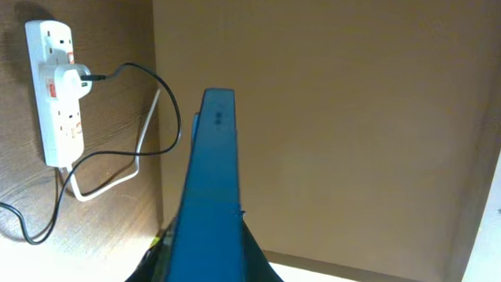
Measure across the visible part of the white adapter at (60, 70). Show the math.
Real span ≈ 20.3 cm
Edge pixels: (53, 21), (74, 160)
Span in the image = √((74 − 53)² + (160 − 21)²) = 141 px
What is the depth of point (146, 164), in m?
0.775
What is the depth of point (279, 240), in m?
0.851
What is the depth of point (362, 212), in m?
0.758
